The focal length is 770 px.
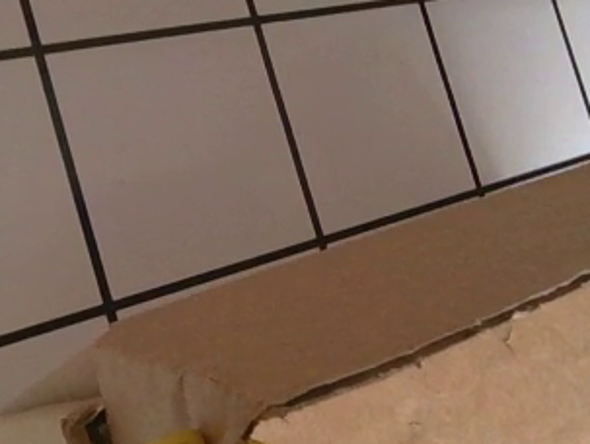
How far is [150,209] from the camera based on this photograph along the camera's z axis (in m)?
0.29

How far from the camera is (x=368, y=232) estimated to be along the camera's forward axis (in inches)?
13.77

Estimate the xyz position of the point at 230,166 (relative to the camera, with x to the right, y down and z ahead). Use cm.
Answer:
(-2.7, -2.3, 31.6)

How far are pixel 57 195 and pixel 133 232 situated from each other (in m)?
0.03

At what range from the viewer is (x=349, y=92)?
0.36 meters

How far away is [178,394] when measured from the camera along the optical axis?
96mm

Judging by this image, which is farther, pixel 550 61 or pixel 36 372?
pixel 550 61

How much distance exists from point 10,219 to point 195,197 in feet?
0.24

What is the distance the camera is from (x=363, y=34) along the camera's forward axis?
366 millimetres

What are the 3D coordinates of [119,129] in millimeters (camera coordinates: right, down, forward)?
(-68, -36, 291)

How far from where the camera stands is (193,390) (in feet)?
0.31

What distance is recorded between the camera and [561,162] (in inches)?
16.81

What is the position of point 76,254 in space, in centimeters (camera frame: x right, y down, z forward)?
(-8.0, 1.2, 27.4)

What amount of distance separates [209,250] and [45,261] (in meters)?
0.07

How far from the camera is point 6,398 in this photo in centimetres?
25.3

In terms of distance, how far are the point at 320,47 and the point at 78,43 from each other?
11.4cm

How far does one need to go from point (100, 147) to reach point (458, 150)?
18.3cm

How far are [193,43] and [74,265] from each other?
106mm

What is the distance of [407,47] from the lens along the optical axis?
38.1cm
